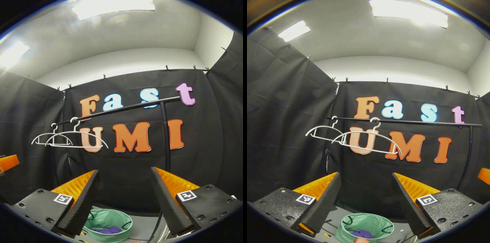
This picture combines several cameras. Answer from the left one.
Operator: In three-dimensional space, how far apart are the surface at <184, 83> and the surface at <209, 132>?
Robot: 64.9 cm.
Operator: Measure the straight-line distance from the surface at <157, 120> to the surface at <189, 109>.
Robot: 36.5 cm.
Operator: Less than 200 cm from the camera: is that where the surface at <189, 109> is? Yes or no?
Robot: Yes.
